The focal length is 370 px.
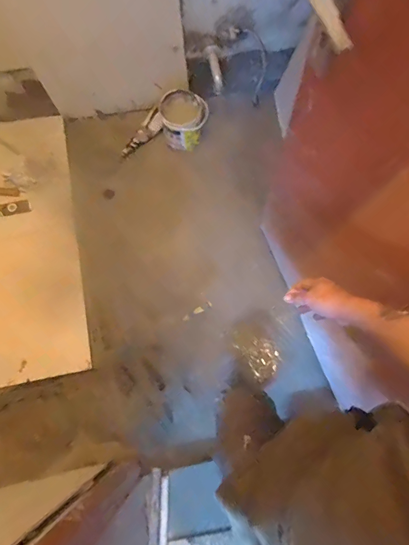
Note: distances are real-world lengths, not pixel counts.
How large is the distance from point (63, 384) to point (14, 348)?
0.779ft

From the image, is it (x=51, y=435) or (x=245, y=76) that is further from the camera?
(x=245, y=76)

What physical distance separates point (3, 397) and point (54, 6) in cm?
142.9

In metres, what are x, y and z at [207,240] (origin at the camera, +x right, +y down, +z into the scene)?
(0.011, -0.135, 1.547)

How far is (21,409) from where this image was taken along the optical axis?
1.306m

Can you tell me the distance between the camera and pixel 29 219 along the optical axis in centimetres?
153.1

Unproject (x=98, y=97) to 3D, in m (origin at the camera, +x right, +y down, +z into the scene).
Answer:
(-0.449, -0.741, 1.536)

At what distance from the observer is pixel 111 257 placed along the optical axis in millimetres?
1548

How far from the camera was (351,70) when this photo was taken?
23.32 inches

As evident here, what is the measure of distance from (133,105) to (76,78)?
0.803 ft

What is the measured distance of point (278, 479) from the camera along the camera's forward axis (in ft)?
1.575

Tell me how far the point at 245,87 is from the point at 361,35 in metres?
1.087

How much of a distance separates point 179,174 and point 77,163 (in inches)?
17.60

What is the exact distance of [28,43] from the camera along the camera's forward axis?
139.7 centimetres

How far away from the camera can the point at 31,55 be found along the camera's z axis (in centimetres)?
142.5

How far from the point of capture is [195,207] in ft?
5.116

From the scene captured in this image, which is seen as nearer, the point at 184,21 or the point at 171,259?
the point at 184,21

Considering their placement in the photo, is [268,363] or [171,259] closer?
[268,363]

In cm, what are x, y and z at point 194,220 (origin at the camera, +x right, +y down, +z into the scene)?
(-4.4, -22.2, 156.6)

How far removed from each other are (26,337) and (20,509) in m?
0.585

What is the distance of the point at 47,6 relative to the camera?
1.324 metres
